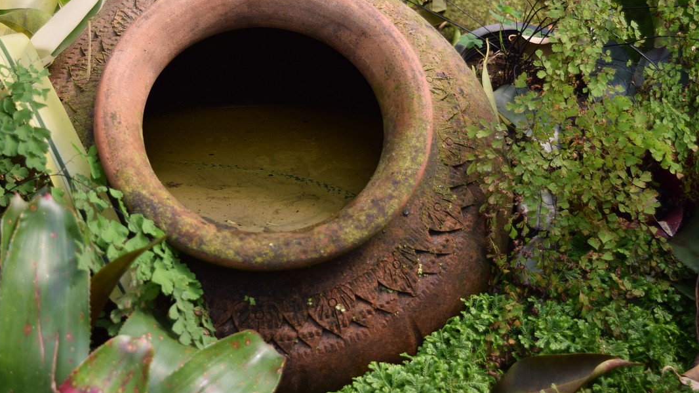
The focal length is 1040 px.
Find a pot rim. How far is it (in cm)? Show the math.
Location: (265, 12)
Endpoints: (99, 87), (431, 127)
Apparent size = √((431 − 99)² + (127 − 87)²) = 334 px
Real size ≈ 23.6 cm
Distance = focal length × real size / apparent size = 1040 × 23.6 / 334 = 73.5 cm
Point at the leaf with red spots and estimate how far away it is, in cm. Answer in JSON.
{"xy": [39, 310], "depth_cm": 64.8}
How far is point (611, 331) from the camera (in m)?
0.774
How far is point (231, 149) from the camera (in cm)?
89.2
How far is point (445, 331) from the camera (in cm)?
76.2
